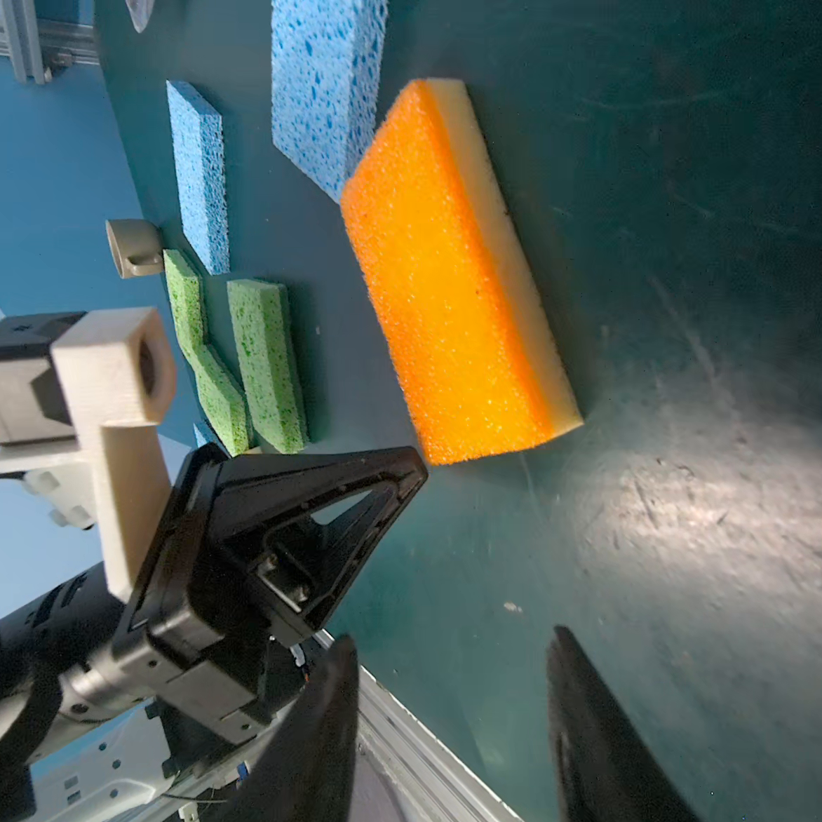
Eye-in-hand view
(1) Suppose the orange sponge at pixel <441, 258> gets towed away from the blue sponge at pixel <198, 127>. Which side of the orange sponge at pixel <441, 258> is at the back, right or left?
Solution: Left
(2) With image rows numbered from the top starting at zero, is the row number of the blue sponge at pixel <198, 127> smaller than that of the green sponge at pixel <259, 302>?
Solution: Yes
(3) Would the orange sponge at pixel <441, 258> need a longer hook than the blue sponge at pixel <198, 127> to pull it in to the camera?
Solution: No
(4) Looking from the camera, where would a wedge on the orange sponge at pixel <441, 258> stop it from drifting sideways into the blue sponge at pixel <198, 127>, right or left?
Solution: Left
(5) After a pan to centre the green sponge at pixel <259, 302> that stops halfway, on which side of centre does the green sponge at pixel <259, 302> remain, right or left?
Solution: Left
